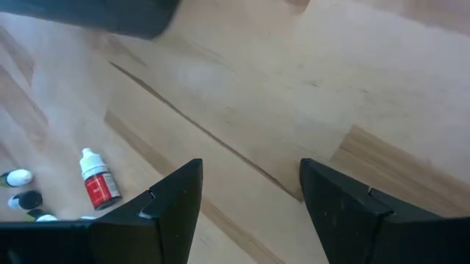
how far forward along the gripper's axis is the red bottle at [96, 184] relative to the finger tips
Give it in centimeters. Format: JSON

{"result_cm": 5.2}

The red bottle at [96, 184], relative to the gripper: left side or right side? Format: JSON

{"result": "left"}

